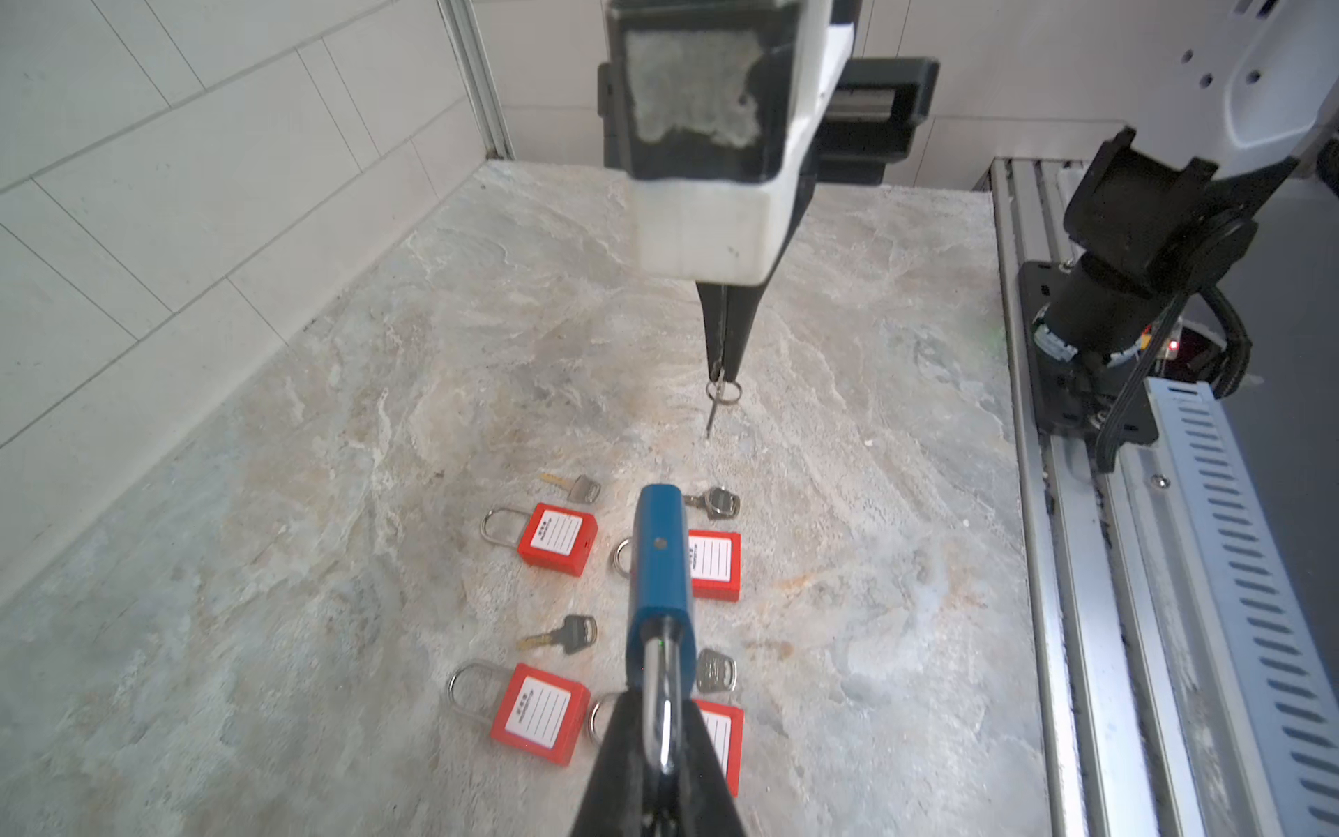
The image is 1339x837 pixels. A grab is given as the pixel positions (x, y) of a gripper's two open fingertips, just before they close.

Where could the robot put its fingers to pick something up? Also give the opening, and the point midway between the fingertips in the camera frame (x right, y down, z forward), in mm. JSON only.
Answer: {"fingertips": [[530, 781], [571, 663]], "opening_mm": 60, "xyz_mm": [-56, 152, 278]}

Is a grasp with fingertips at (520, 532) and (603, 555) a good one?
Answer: Yes

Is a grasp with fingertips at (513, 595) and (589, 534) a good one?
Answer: No

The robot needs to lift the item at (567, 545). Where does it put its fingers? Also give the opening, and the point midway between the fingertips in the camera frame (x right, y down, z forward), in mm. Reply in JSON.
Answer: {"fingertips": [[533, 601], [586, 493]], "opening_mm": 84, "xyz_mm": [-62, 68, 344]}

